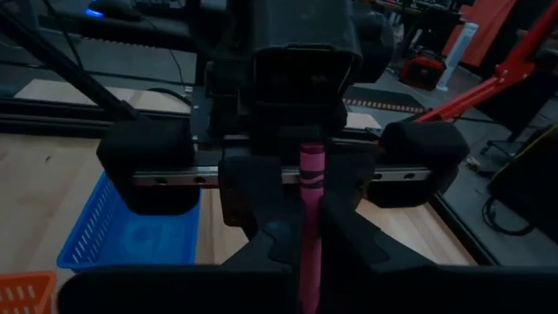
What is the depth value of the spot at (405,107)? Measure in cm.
298.7 centimeters.

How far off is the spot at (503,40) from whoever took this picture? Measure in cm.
373.3 centimeters.

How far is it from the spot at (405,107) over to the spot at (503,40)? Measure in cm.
209.2 centimeters.

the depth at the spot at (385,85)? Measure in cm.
343.0 centimeters.

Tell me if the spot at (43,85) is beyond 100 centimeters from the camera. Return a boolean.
False

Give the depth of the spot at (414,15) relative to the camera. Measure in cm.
383.1 centimeters.

